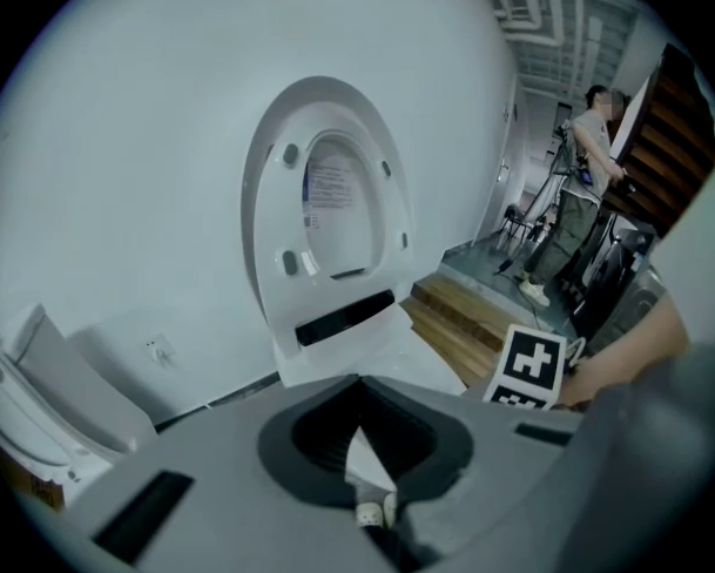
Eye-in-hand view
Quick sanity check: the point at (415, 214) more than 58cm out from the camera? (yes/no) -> Yes.
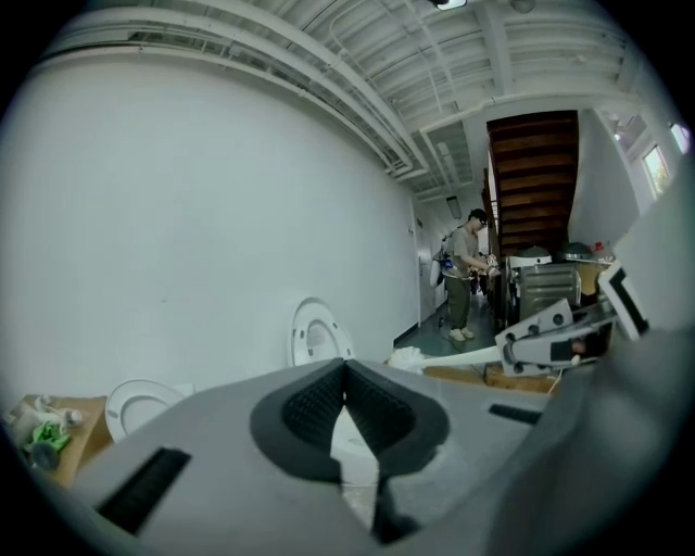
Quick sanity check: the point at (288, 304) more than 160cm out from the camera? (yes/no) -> No.
